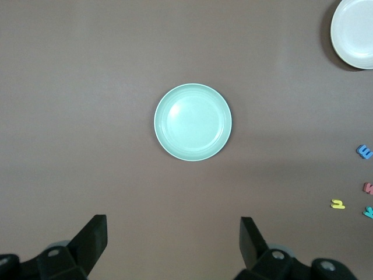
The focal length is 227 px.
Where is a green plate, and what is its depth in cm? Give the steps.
Pixel: (193, 121)
Edges: (153, 122), (232, 122)
Span in pixels = 232 − 153 = 79 px
True span ≈ 20.2 cm
Depth = focal length × true span ÷ span in pixels = 227 × 20.2 ÷ 79 = 58.0 cm
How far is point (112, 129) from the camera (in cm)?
61.4
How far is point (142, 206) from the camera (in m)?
0.641
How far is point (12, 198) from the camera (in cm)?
64.4
